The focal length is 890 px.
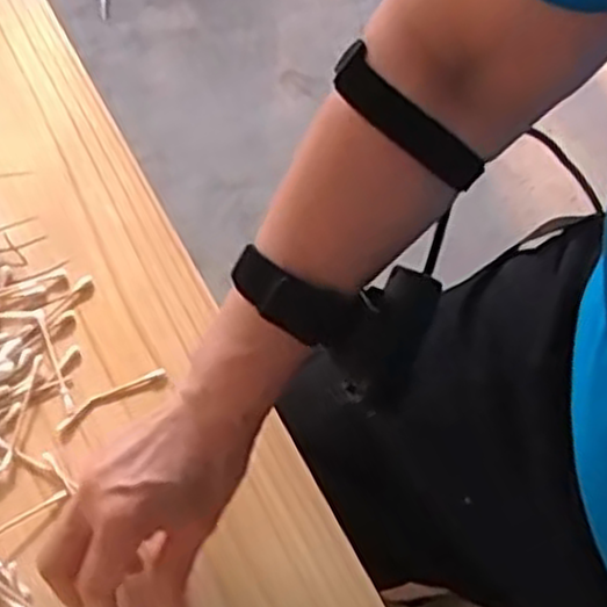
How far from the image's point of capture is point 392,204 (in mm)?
401

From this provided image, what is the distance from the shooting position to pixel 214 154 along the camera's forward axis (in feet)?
3.951

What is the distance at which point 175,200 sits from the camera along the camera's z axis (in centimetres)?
116.9

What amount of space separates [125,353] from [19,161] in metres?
0.164

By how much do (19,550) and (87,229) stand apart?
0.210 m

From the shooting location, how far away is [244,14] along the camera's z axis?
1303 mm

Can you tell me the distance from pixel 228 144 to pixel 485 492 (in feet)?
2.640

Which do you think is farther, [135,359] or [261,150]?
[261,150]

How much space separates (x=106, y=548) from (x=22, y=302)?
20.3 cm

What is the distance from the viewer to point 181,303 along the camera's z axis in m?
0.558

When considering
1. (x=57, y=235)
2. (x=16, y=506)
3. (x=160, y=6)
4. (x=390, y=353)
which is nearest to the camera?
(x=390, y=353)

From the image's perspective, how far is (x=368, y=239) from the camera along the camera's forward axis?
0.404 m

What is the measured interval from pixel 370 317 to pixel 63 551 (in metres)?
0.187

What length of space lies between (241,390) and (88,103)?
0.308 m

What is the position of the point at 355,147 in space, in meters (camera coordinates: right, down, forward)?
(0.023, -0.068, 0.390)

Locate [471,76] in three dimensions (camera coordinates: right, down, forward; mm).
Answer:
(68, -91, 361)

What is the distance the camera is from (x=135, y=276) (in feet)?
1.864

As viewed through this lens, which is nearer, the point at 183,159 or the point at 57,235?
the point at 57,235

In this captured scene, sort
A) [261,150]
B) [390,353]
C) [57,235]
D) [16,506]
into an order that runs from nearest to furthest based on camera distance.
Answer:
[390,353], [16,506], [57,235], [261,150]

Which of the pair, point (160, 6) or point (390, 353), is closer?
point (390, 353)

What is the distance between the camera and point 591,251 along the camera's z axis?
1.667 ft

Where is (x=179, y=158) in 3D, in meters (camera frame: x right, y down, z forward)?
(-0.167, -0.195, 1.209)

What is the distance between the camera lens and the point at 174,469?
0.416 meters
